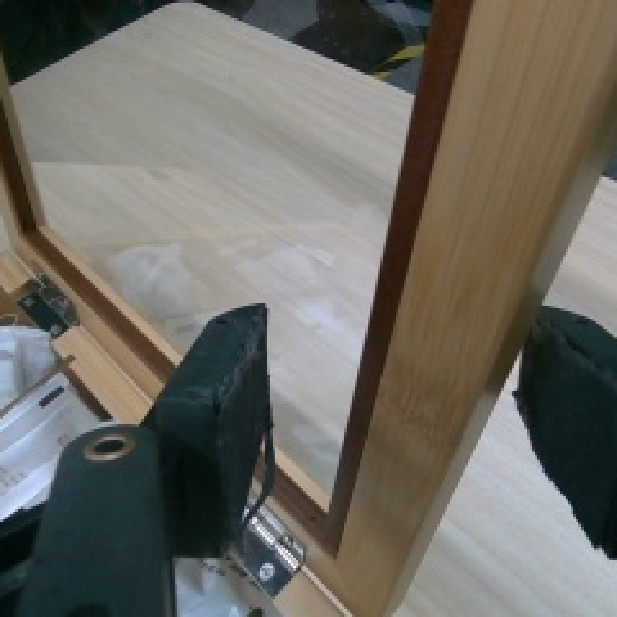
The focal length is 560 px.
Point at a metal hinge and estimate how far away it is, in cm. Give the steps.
Pixel: (268, 556)
Opposite edges: (248, 571), (290, 529)
Span in pixels = √((290 - 248)² + (571 - 529)²) = 59 px
True span ≈ 1.9 cm
Distance = focal length × true span / span in pixels = 560 × 1.9 / 59 = 18.0 cm
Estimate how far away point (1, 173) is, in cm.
22.2
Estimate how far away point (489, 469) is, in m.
0.253
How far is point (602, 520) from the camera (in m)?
0.073
